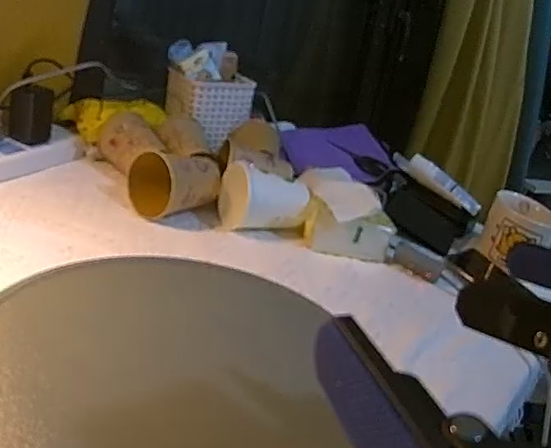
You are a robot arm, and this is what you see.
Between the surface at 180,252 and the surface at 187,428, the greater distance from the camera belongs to the surface at 180,252.
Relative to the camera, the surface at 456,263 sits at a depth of 58 cm.
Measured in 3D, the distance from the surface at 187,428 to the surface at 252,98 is 54 cm.
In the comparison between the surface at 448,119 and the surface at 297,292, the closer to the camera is the surface at 297,292.
